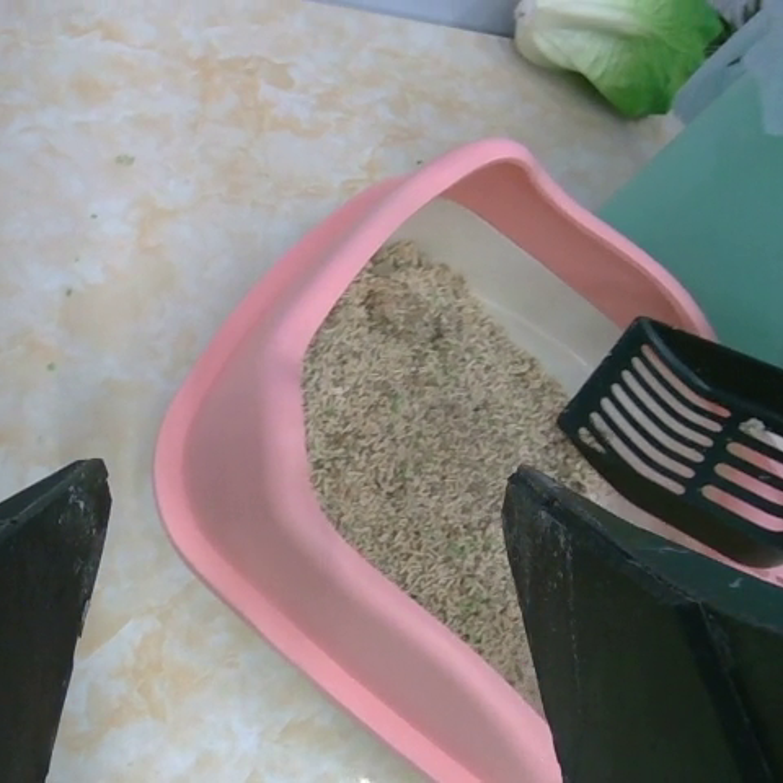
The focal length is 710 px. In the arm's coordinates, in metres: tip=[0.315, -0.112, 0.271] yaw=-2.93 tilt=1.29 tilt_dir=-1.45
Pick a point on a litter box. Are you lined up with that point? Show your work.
Litter box: pixel (482, 207)
Where the gripper would land if it went straight down: (156, 608)
Offset right in the picture ≈ 0.158 m
Offset up in the picture ≈ 0.220 m
Picture right, in the arm's axes = (cos(yaw), sin(yaw)) = (cos(-2.93), sin(-2.93)) = (-0.978, -0.210)
Picture up, in the arm's axes = (-sin(yaw), cos(yaw)) = (0.210, -0.978)
Move = offset right × picture right + offset up × picture up = 0.158 × (-0.978, -0.210) + 0.220 × (0.210, -0.978) = (-0.108, -0.248) m
New position = tip + move = (0.315, -0.112) + (-0.108, -0.248) = (0.207, -0.360) m
Length of the move = √((-0.108)² + (-0.248)²) = 0.270 m
Lined up (within 0.02 m)? 0.270 ≥ 0.02, so no
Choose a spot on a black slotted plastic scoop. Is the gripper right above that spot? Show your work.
Black slotted plastic scoop: pixel (726, 441)
Where the gripper would land if it went straight down: (156, 608)
Offset right in the picture ≈ 0.243 m
Offset up in the picture ≈ 0.069 m
Picture right, in the arm's axes = (cos(yaw), sin(yaw)) = (cos(-2.93), sin(-2.93)) = (-0.978, -0.210)
Picture up, in the arm's axes = (-sin(yaw), cos(yaw)) = (0.210, -0.978)
Move = offset right × picture right + offset up × picture up = 0.243 × (-0.978, -0.210) + 0.069 × (0.210, -0.978) = (-0.223, -0.119) m
New position = tip + move = (0.315, -0.112) + (-0.223, -0.119) = (0.092, -0.231) m
Length of the move = √((-0.223)² + (-0.119)²) = 0.253 m
Lined up (within 0.02 m)? 0.253 ≥ 0.02, so no
